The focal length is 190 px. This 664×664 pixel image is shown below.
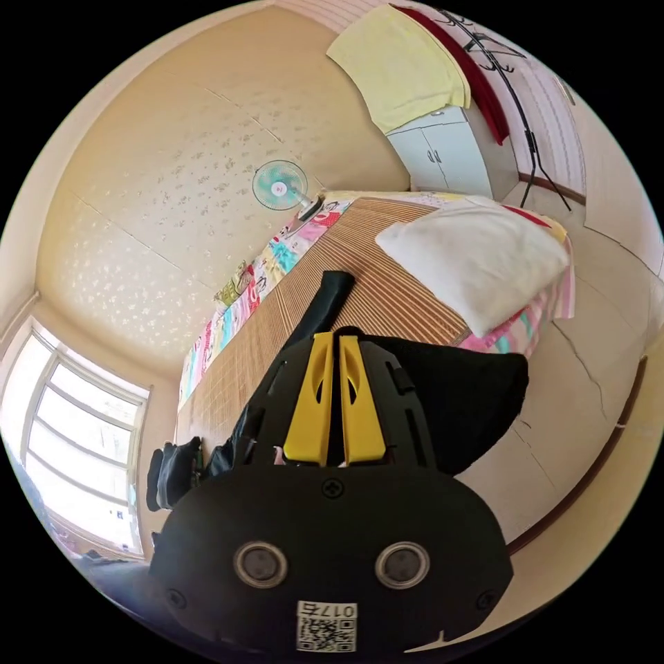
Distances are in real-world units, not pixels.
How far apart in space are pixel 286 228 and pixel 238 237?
41.0 centimetres

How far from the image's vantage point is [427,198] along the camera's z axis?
0.47 m

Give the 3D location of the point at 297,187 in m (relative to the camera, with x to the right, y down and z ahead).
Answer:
(-0.216, -0.995, 1.041)

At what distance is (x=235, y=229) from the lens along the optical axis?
129.7 cm

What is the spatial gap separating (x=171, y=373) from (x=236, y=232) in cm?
177.9

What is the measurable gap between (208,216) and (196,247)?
0.882ft

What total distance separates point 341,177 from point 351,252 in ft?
3.96

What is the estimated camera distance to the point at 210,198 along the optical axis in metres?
1.07

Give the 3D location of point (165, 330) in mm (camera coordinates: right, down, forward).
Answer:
(-1661, -79, 1534)

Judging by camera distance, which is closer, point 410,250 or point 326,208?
point 410,250

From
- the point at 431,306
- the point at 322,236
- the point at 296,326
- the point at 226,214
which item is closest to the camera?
the point at 431,306

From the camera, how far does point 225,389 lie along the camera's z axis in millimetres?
814

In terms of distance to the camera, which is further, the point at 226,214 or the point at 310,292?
the point at 226,214

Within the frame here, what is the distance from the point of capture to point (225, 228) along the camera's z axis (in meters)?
1.26

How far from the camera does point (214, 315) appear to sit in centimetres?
163.3

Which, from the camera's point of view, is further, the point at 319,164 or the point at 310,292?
the point at 319,164

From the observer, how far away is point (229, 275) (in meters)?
1.51

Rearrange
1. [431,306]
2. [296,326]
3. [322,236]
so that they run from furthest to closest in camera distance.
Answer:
1. [322,236]
2. [296,326]
3. [431,306]

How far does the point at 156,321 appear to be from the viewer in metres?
1.45

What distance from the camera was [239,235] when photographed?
134.0cm

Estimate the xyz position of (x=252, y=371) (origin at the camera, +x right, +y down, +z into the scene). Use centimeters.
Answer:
(-30.2, 13.0, 71.1)

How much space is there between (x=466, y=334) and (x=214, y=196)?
1729 millimetres

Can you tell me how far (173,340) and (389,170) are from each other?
2.67 m
